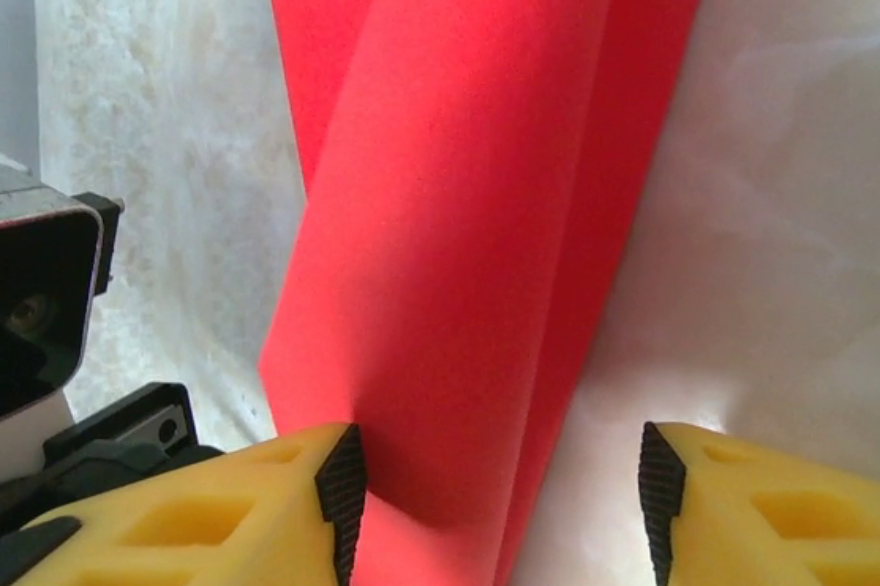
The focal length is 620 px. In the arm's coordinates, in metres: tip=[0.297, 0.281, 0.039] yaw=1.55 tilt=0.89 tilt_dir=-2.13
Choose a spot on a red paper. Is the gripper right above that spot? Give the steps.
Red paper: pixel (441, 266)
Where the gripper would land: (515, 448)
Gap right in the picture ≈ -0.006 m
Gap up in the picture ≈ 0.029 m
Picture right, in the arm's axes = (cos(yaw), sin(yaw)) = (cos(1.55), sin(1.55)) = (0.021, 1.000)
Picture up, in the arm's axes = (-sin(yaw), cos(yaw)) = (-1.000, 0.021)
Move = gap right × picture right + gap up × picture up = -0.006 × (0.021, 1.000) + 0.029 × (-1.000, 0.021) = (-0.029, -0.005) m
Goal = tip + move = (0.297, 0.281) + (-0.029, -0.005) = (0.268, 0.276) m
Length of the move = √((-0.029)² + (-0.005)²) = 0.029 m
Lined up (within 0.02 m)? 0.029 ≥ 0.02, so no
